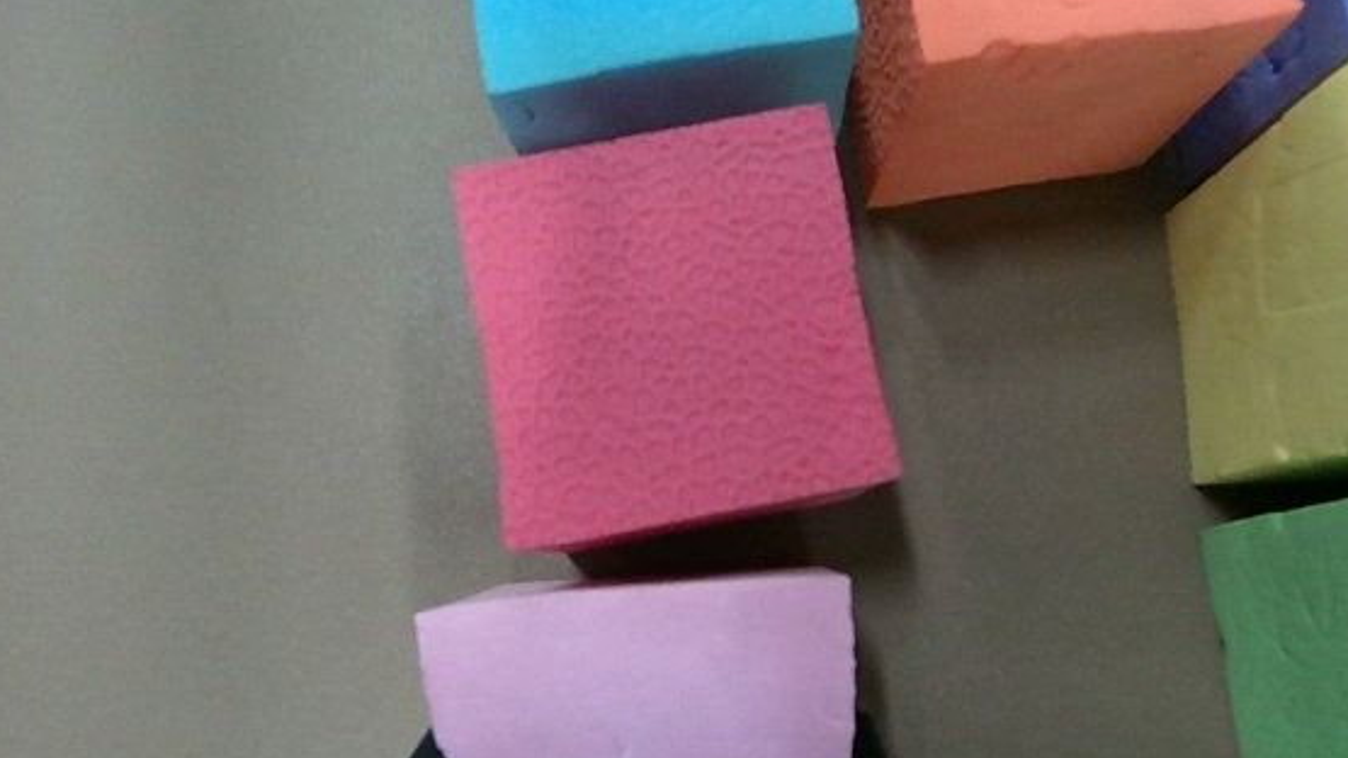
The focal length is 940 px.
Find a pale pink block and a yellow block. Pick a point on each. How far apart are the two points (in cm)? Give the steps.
Pale pink block: pixel (642, 734), depth ≈ 13.1 cm
Yellow block: pixel (1332, 249), depth ≈ 14.9 cm
Offset in the image plane ≈ 13.0 cm
Depth offset = 14.9 - 13.1 = 1.8 cm
Total distance = √(offset in the image plane² + depth offset²) = √(13.0² + 1.8²) = 13.1 cm
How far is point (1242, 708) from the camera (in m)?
0.186
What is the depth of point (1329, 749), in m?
0.159
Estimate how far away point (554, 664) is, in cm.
13.3
